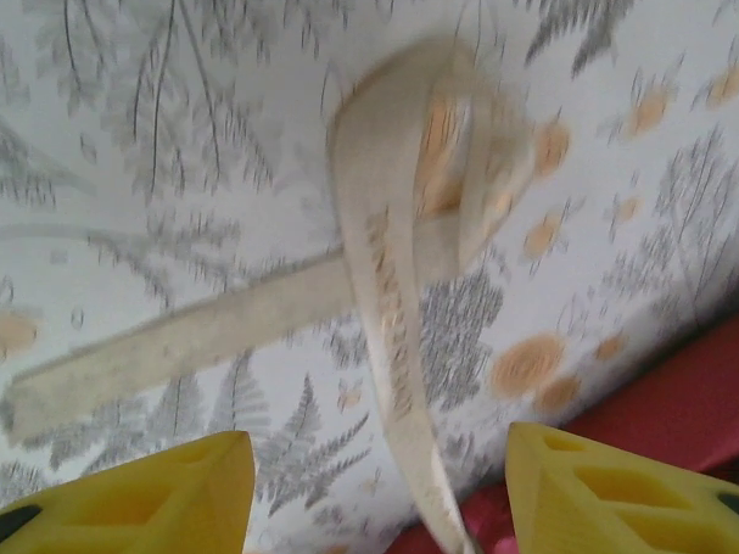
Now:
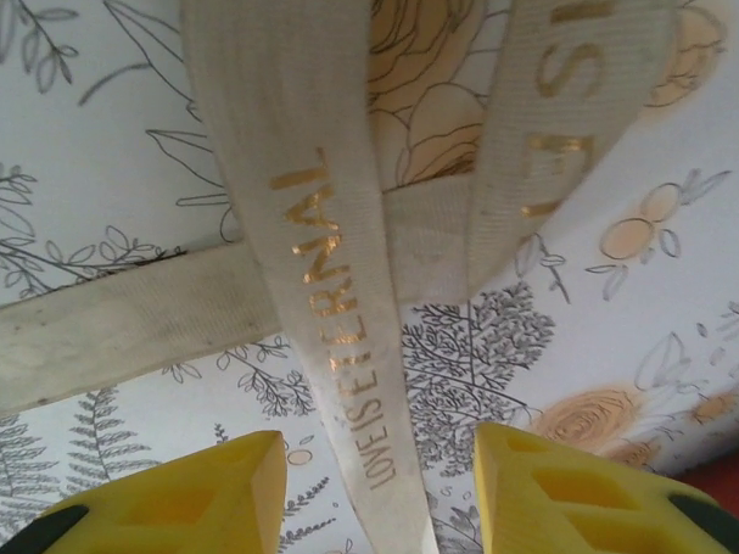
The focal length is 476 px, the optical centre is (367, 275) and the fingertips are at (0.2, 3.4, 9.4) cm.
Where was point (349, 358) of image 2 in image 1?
[392, 320]
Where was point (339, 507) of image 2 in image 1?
[374, 437]
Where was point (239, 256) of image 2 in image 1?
[337, 265]
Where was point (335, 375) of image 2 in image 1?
[383, 332]
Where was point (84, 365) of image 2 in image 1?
[240, 337]
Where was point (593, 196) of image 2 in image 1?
[517, 219]
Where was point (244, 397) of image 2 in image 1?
[325, 353]
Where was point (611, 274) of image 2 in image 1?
[532, 262]
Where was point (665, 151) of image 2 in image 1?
[550, 193]
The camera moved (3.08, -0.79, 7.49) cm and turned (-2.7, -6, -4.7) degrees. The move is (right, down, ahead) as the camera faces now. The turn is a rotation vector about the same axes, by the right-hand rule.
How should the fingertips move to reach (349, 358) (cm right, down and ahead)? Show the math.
In image 1: (392, 320)
Lens distortion: small
With the camera's turn undone = (392, 320) rotated by (2.7, 6, 4.7) degrees = (439, 302)
Shift in x = 439 − 349 = 90 px
Pixels from centre = 439 − 367 = 72 px
Depth = (focal length × move right − pixels from centre × move ahead) / shift = (476 × 3.08 − 72 × 7.49) / 90 = (1466.08 − 539.28) / 90 = 926.8 / 90 = 10.3 cm
Right of the camera = (x − centre x) × depth / focal length = (349 − 367) × 10.3 / 476 = -0.4 cm
Down from the camera = (y − centre y) × depth / focal length = (358 − 275) × 10.3 / 476 = 1.8 cm
From the fingertips = (right, down, depth) − fingertips = (-0.4, 1.8, 10.3) − (0.2, 3.4, 9.4) = (-0.6, -1.6, 0.9) cm
Between the fingers? no
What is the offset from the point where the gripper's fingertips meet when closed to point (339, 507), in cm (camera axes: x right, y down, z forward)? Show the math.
In image 1: (374, 437)
Lens distortion: small
With the camera's turn undone = (374, 437) rotated by (2.7, 6, 4.7) degrees = (411, 415)
Shift in y = 415 − 507 = -92 px
Pixels from centre = 415 − 275 = 140 px
Depth = (focal length × move down − pixels from centre × move ahead) / shift = (476 × (-0.79) − 140 × 7.49) / (-92) = (-376.04 − 1048.6) / (-92) = -1424.64 / (-92) = 15.5 cm
Right of the camera = (x − centre x) × depth / focal length = (339 − 367) × 15.5 / 476 = -0.9 cm
Down from the camera = (y − centre y) × depth / focal length = (507 − 275) × 15.5 / 476 = 7.6 cm
From the fingertips = (right, down, depth) − fingertips = (-0.9, 7.6, 15.5) − (0.2, 3.4, 9.4) = (-1.1, 4.2, 6.1) cm
Between the fingers? no
